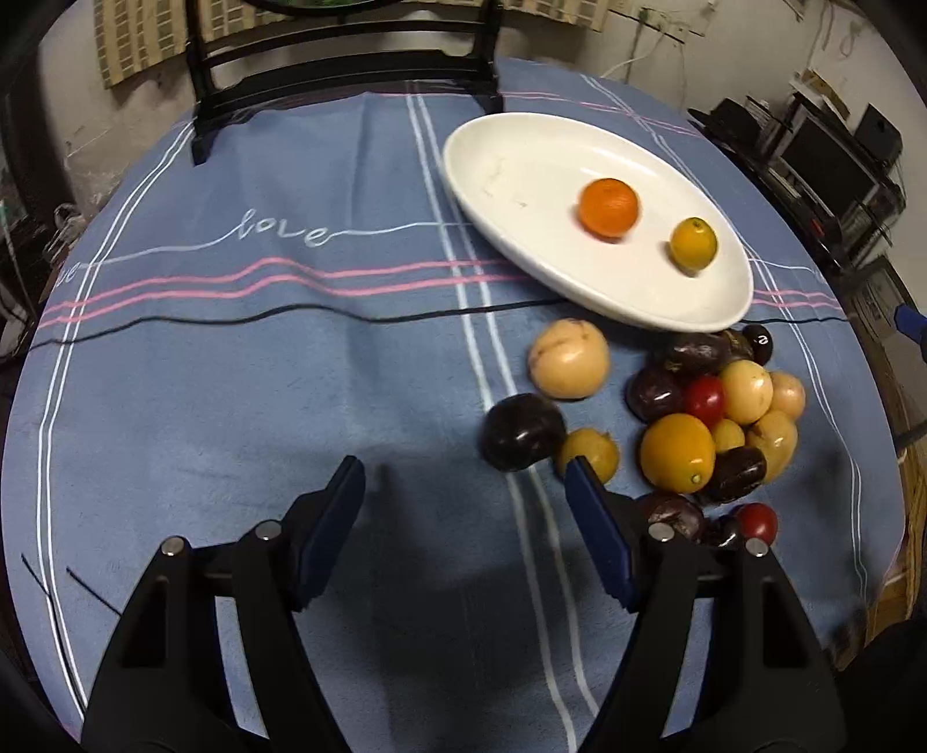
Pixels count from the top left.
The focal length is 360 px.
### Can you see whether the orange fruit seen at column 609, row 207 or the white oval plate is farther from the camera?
the white oval plate

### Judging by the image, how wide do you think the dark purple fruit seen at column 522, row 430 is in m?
0.038 m

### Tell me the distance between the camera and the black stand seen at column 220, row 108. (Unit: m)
0.261 m

